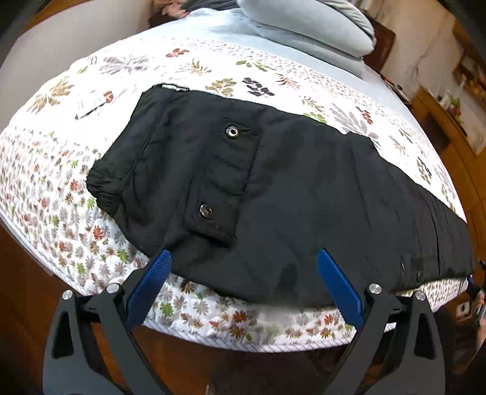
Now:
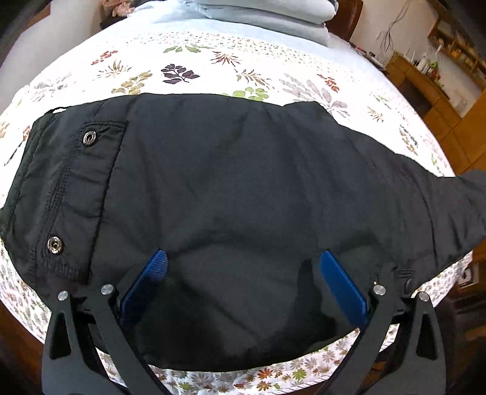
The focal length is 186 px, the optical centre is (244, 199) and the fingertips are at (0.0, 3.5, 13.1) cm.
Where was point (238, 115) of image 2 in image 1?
[331, 139]
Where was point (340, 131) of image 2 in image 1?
[381, 162]
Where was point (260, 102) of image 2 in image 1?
[339, 132]
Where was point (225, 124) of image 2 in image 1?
[323, 145]
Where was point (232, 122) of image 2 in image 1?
[327, 145]
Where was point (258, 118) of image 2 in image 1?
[341, 145]
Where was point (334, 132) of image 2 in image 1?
[377, 162]
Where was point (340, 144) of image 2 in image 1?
[381, 172]
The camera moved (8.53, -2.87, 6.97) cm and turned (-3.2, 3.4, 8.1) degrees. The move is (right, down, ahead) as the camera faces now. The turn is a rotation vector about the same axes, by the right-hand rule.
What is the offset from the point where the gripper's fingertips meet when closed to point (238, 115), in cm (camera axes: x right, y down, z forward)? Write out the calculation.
In image 1: (331, 139)
Lens distortion: too large to triangulate
Estimated depth ≈ 14.9 cm
Right of the camera ≈ -0.5 cm
Down from the camera ≈ -7.3 cm
From the fingertips = (right, down, depth) - fingertips = (-0.5, -7.3, 14.9) - (0.0, 3.5, 13.1) = (-0.5, -10.8, 1.8) cm
Between the fingers? no
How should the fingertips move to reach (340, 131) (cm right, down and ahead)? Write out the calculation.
In image 1: (381, 162)
Lens distortion: too large to triangulate
Estimated depth ≈ 17.5 cm
Right of the camera ≈ 10.5 cm
Down from the camera ≈ -7.5 cm
From the fingertips = (right, down, depth) - fingertips = (10.5, -7.5, 17.5) - (0.0, 3.5, 13.1) = (10.5, -11.0, 4.4) cm
Between the fingers? no
